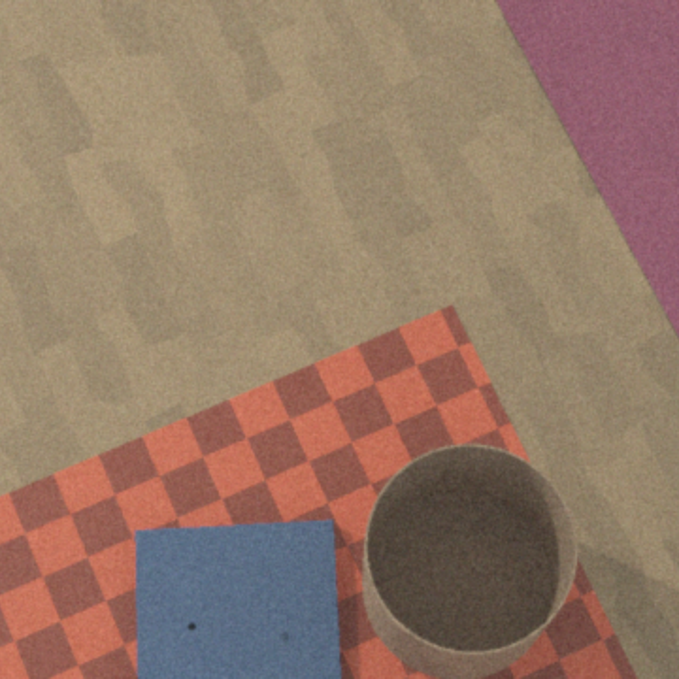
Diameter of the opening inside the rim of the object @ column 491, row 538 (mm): 122 mm
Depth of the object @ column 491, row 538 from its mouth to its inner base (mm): 112 mm
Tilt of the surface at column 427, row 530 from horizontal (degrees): 0°
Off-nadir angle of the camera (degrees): 18°
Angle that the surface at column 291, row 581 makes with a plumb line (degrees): 90°
